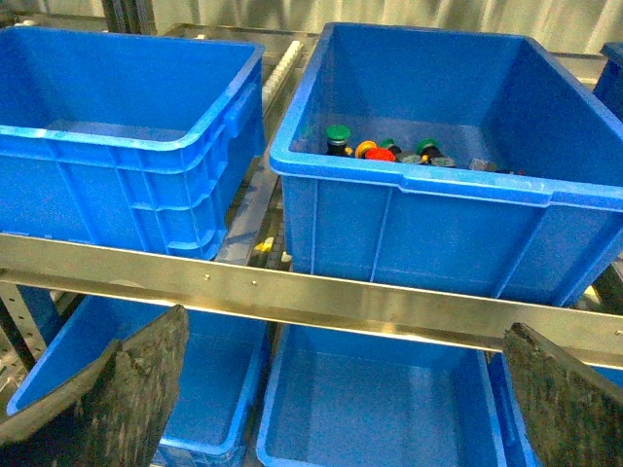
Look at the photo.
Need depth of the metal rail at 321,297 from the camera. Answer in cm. 40.1 cm.
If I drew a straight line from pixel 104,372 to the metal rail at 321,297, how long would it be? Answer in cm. 33.5 cm.
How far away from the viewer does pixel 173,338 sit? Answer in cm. 8.9 cm.
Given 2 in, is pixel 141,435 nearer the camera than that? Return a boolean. False
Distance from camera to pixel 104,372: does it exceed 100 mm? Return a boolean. False
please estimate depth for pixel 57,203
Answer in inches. 16.9 in.
